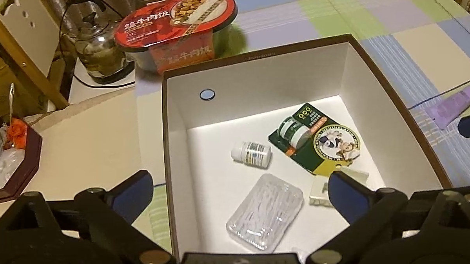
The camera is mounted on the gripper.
Q1. Could you tell me how far apart the worktop located at (383, 9) and the green card located at (320, 145) really are, in cm? Number only.
A1. 39.5

Q2. Estimate depth: the purple tube. In cm, please. Number only.
A2. 37.2

Q3. how wide is the small bottle, more than 2 centimetres?
A3. yes

Q4. Guess the length of the small bottle. In cm, please. Number only.
A4. 5.0

Q5. Now find how far the box located at (368, 107) is from the purple tube located at (452, 107). In cm, please. Number only.
A5. 17.5

Q6. Which is closer to where the photo was taken from, the worktop or the red bowl?
A6. red bowl

